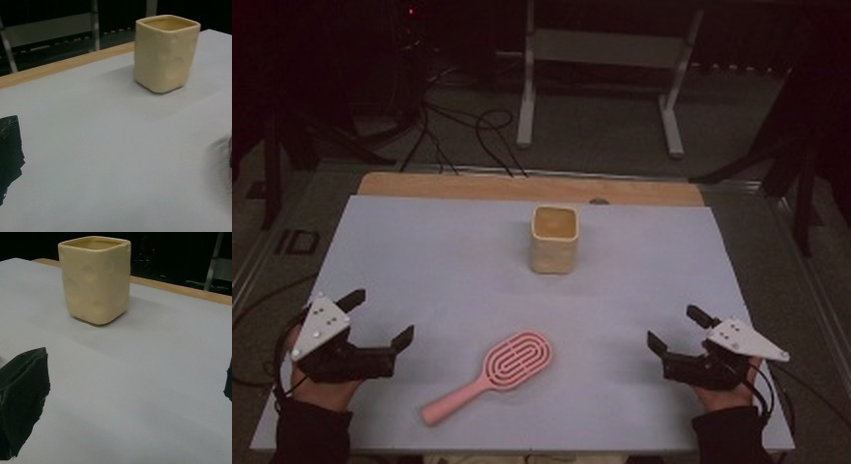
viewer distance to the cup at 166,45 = 32 cm.
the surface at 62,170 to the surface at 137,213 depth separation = 4 cm.
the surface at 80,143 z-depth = 29 cm.
